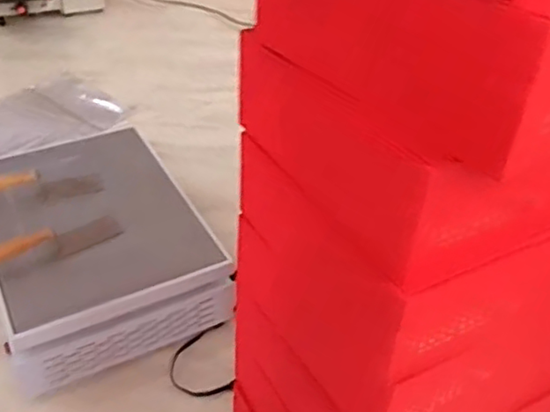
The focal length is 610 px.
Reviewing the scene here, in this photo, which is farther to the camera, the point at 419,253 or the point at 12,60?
the point at 12,60

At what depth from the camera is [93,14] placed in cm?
192.7

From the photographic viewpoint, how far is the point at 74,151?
110.4 centimetres

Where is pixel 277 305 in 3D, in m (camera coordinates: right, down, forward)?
(0.002, 0.099, 0.606)

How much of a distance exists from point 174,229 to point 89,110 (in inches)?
25.32

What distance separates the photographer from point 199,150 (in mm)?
1402

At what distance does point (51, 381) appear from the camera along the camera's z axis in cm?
85.3

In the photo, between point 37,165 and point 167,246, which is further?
point 37,165

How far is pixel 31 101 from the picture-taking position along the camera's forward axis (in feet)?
4.768

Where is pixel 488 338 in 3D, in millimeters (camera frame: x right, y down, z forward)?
(176, 109, 504)

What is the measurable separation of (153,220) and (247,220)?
0.397 meters

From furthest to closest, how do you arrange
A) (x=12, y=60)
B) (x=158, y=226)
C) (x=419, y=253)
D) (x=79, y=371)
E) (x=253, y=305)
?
1. (x=12, y=60)
2. (x=158, y=226)
3. (x=79, y=371)
4. (x=253, y=305)
5. (x=419, y=253)

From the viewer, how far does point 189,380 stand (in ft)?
2.910

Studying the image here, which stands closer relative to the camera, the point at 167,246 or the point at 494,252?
the point at 494,252

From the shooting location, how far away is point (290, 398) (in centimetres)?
63.3

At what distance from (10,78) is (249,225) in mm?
1520

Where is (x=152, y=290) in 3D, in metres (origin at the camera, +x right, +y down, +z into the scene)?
(-0.172, 0.119, 0.850)

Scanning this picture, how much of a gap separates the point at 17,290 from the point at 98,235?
0.475ft

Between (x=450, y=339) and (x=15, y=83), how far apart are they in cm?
173.8

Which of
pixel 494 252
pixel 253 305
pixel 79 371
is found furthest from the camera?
pixel 79 371

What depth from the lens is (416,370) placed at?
46.6cm

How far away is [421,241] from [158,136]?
1075 mm

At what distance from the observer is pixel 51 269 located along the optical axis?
88.7 cm
